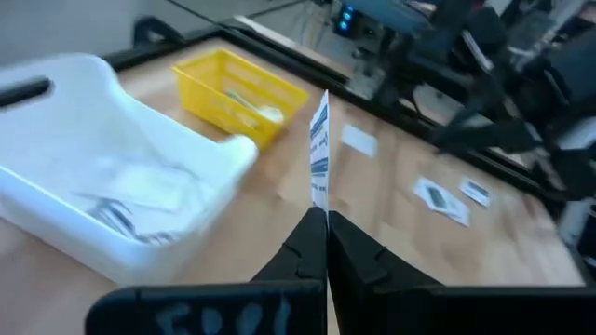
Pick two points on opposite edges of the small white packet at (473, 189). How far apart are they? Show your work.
Physical size ≈ 5.3 cm
Opposite edges: (462, 182), (489, 201)
Size in the image = √((489 - 462)² + (201 - 182)²) = 33 px
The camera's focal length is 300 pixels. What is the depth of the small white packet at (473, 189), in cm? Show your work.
Depth = focal length × physical size / size in the image = 300 × 5.3 / 33 = 48.2 cm
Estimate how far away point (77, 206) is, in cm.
24.8
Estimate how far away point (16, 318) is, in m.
0.19
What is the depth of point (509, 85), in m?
0.27
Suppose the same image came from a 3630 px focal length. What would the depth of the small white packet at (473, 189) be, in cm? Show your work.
Depth = focal length × physical size / size in the image = 3630 × 5.3 / 33 = 583.0 cm
